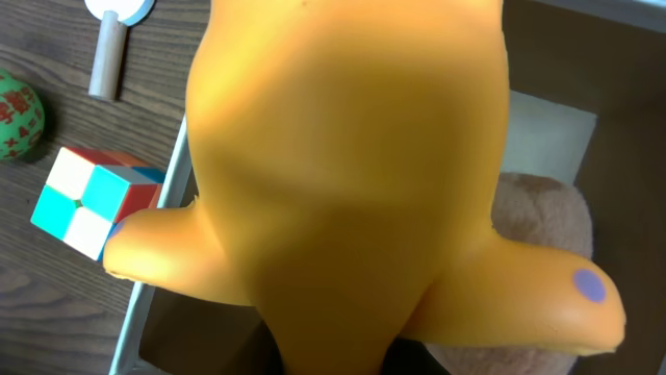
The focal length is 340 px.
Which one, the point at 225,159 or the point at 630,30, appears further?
the point at 630,30

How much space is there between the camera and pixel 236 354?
0.06m

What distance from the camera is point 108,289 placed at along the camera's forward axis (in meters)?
0.24

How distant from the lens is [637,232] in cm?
13.9

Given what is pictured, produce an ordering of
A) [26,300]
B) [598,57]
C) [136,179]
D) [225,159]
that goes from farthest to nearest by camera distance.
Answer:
[26,300]
[136,179]
[598,57]
[225,159]

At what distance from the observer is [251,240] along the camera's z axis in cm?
6.4

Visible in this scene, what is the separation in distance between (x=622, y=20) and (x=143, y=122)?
26.3 cm

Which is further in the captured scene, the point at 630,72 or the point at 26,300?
the point at 26,300

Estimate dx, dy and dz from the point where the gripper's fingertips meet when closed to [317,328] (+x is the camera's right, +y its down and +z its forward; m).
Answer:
(-0.002, -0.007, -0.029)

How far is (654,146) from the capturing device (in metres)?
0.15

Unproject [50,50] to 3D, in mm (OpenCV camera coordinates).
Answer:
(-208, -101, 248)

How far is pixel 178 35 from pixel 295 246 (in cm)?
23.0

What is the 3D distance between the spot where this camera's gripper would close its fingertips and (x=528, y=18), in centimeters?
12.9

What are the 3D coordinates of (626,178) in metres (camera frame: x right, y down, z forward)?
(0.139, -0.003, 0.156)

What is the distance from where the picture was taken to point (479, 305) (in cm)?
6.0

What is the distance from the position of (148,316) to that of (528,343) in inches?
5.29

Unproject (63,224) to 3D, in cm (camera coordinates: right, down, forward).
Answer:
(-15.3, 2.2, 19.2)

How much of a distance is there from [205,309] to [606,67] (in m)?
0.21

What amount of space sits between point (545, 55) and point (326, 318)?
15.5 centimetres

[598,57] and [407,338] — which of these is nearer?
[407,338]

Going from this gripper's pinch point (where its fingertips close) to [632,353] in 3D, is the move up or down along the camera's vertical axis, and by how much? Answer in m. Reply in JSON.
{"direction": "down", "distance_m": 0.027}

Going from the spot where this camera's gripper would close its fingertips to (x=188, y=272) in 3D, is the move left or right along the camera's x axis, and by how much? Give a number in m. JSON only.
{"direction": "left", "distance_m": 0.029}

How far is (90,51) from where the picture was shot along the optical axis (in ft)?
0.80

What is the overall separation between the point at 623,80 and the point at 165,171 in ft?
0.86

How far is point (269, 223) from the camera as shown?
0.06 metres

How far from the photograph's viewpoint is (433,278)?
0.207ft

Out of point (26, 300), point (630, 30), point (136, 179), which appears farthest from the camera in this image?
point (26, 300)
